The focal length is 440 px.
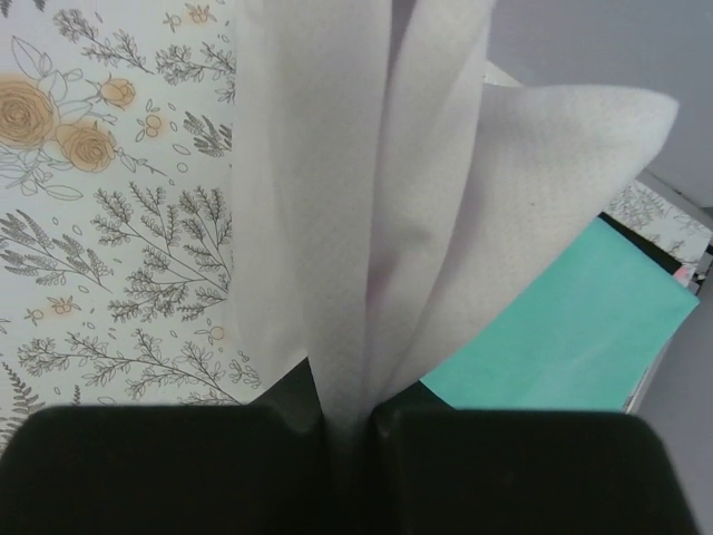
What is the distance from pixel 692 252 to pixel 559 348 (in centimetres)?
18.9

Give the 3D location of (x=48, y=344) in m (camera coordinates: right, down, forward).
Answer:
(-0.194, 0.046, 0.272)

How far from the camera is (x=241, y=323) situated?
0.960 ft

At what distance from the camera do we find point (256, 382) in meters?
0.304

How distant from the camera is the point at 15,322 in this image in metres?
0.267

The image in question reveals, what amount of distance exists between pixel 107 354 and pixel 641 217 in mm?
417

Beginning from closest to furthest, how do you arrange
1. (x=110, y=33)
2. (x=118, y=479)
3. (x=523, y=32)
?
(x=118, y=479) → (x=110, y=33) → (x=523, y=32)

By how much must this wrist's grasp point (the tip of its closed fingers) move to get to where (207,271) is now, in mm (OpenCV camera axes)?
(-97, -20, 140)

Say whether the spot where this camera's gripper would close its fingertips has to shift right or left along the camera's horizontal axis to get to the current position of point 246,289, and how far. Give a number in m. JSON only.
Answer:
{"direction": "left", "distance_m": 0.068}

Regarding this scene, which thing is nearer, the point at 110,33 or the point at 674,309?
the point at 110,33

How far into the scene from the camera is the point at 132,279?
0.279 meters

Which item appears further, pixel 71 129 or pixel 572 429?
pixel 71 129

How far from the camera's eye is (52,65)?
0.846 ft

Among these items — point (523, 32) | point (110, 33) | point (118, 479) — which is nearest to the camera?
point (118, 479)

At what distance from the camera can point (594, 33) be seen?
10.82 inches

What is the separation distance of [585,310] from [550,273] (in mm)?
39

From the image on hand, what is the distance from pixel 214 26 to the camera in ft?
0.904

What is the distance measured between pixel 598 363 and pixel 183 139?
12.57 inches

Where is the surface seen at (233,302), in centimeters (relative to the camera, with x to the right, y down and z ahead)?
(-8.3, 2.0, 29.4)

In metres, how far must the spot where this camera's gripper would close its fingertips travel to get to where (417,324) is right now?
0.056

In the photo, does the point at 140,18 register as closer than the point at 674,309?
Yes

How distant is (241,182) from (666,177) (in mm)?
360

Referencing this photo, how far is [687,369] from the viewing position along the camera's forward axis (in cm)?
38.9

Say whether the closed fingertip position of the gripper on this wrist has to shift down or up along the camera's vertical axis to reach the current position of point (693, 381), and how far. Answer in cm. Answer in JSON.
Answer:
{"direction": "down", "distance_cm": 7.7}

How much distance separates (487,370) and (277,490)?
0.258 meters

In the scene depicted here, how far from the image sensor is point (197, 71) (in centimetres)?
27.6

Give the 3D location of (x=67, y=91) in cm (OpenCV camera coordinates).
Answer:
(-17.5, -10.9, 26.1)
